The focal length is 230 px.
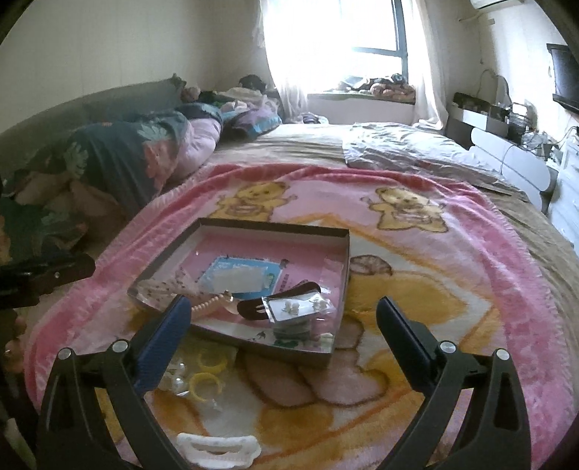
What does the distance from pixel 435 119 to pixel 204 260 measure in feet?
8.977

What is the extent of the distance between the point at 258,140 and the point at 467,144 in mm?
2088

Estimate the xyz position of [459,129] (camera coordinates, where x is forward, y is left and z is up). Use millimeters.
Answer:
(1757, -1835, 1129)

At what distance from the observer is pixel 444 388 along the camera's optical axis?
0.046 m

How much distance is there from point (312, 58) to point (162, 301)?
307.4cm

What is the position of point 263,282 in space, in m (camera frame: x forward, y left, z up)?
(0.334, 0.039, -0.071)

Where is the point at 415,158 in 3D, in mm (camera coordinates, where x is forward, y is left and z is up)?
(730, -472, 284)

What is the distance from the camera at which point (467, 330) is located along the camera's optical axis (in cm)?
21.9

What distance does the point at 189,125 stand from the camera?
27.36 inches

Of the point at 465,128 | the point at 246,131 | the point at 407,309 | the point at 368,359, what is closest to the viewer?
the point at 368,359

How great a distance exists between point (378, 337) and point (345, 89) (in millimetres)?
2914

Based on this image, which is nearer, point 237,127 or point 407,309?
point 407,309

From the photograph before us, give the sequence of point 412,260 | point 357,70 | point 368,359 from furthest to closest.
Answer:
point 357,70 > point 412,260 > point 368,359

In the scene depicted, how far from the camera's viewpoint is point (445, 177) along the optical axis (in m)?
0.618

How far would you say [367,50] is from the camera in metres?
2.204

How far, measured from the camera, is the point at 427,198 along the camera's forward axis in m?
0.519

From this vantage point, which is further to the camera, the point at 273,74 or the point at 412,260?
the point at 273,74

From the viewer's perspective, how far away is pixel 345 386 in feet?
0.656

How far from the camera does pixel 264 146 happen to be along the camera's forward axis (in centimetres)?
107.4

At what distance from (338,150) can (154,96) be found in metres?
1.626

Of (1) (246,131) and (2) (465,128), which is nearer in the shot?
(1) (246,131)

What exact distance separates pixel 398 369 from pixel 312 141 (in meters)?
1.089

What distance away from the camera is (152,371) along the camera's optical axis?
6.4cm
